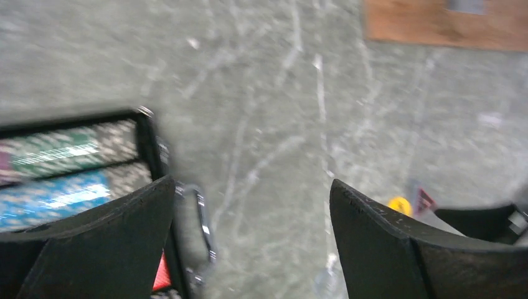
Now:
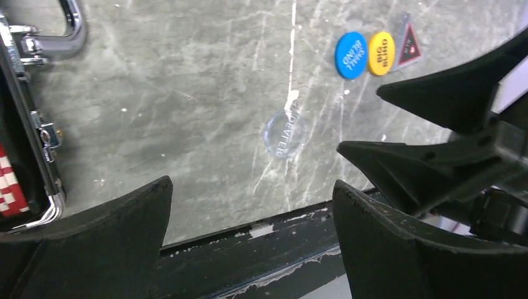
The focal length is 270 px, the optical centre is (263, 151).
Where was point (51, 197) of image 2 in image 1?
out of view
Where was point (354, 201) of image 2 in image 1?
on the gripper
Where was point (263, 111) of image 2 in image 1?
[311, 272]
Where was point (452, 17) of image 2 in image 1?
[463, 163]
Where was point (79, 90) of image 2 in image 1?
[211, 283]
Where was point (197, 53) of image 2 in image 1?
[269, 249]
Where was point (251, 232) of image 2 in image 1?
out of view
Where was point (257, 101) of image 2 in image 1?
[307, 267]
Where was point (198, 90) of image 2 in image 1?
[271, 269]
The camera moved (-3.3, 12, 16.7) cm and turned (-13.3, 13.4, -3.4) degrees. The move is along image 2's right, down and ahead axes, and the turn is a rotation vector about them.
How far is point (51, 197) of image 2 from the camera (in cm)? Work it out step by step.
Match in image 1: out of view, so can't triangulate
Estimated depth: about 14.9 cm
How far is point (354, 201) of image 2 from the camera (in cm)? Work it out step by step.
Match in image 1: it moves with the camera, so can't triangulate
Estimated depth: about 11.1 cm
